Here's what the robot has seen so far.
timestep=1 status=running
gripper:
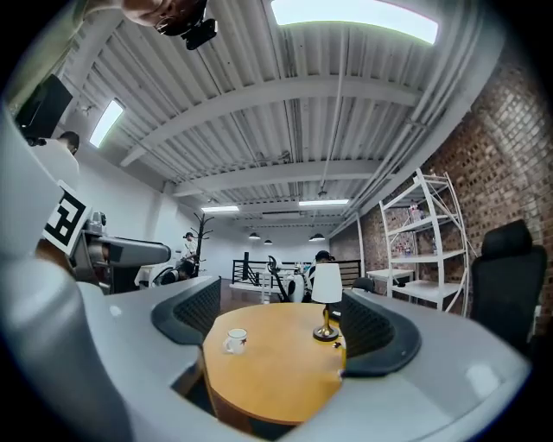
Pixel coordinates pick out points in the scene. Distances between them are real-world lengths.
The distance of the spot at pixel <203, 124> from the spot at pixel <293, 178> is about 1.77 m.
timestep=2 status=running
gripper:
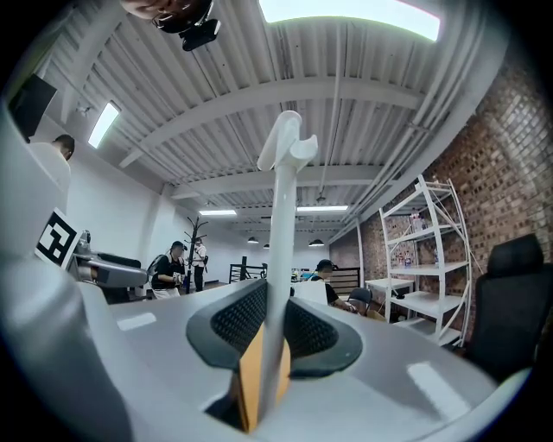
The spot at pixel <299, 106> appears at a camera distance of 1.29 m.
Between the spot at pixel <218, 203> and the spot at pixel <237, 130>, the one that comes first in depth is the spot at pixel <237, 130>.
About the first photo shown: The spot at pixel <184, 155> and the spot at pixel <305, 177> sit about 2.45 m from each other.
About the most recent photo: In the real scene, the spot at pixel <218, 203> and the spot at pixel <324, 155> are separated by 3.55 m, point to point.
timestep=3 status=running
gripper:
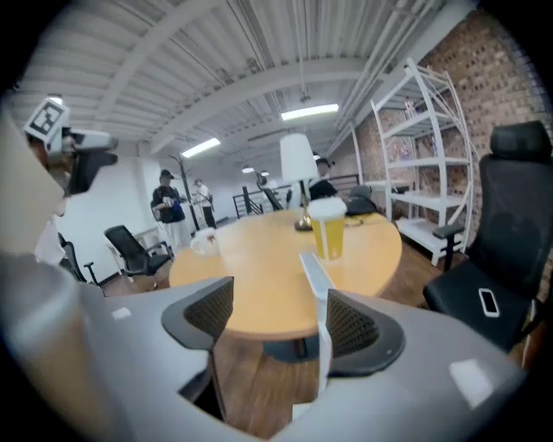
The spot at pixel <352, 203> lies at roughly 0.59 m from the camera.
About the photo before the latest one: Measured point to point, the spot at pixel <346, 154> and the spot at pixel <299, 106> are 1.18 m apart.
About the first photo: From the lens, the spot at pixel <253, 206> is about 4.52 m away.
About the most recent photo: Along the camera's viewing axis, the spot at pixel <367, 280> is 0.21 m out.
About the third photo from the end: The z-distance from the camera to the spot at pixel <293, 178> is 2.39 m.
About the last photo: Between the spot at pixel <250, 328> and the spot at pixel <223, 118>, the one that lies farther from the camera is the spot at pixel <223, 118>.
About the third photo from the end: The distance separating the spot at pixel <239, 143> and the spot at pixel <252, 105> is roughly 0.97 m.
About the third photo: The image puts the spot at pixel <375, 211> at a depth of 0.54 m.
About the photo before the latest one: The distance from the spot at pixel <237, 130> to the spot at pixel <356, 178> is 2.14 m.
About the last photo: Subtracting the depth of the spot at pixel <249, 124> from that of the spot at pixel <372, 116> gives -1.24 m.
